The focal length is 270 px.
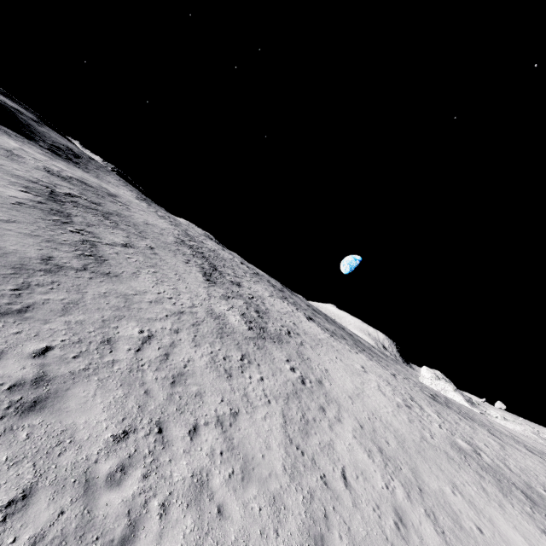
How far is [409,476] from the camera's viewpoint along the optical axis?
39.2ft

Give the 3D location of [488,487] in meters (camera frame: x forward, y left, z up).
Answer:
(14.10, -11.13, -11.08)

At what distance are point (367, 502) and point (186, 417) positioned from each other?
6.85 m

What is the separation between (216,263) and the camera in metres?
40.5

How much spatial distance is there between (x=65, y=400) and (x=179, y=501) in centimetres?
399

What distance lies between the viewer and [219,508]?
6781mm

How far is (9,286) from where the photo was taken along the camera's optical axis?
10.2m

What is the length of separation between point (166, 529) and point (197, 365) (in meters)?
6.34

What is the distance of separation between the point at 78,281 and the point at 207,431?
9.59m

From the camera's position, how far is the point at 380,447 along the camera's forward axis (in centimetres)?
1310

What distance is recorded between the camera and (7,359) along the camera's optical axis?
24.6ft

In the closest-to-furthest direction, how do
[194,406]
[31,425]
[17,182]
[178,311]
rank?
1. [31,425]
2. [194,406]
3. [178,311]
4. [17,182]

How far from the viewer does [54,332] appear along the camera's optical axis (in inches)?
366

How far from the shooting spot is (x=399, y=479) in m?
11.4

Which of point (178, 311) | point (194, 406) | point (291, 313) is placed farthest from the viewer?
point (291, 313)

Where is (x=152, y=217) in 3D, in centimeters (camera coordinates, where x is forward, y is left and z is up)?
(4781, 2114, 979)

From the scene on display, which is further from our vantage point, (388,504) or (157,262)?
(157,262)

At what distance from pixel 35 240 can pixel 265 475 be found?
51.7ft

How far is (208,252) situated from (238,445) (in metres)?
40.2

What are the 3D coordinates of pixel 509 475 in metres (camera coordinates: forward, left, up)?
(16.67, -14.46, -12.37)

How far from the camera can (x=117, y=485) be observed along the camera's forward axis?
6156mm

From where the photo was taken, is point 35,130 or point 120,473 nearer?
point 120,473

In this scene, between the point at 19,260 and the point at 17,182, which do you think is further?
the point at 17,182
